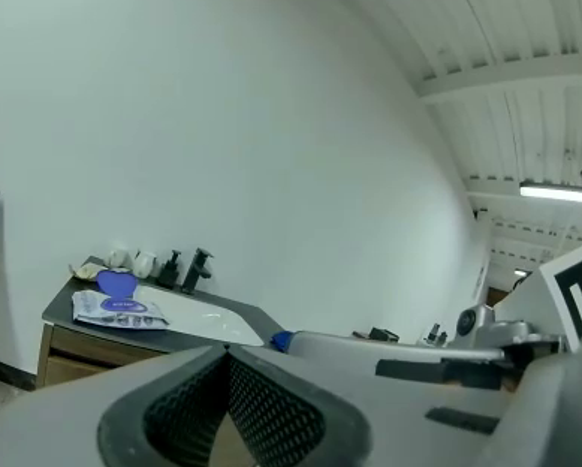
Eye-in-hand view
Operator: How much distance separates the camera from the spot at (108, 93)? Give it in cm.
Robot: 56.8
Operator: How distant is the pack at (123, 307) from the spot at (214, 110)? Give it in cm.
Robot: 81.4
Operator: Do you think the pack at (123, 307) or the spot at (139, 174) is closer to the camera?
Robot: pack at (123, 307)
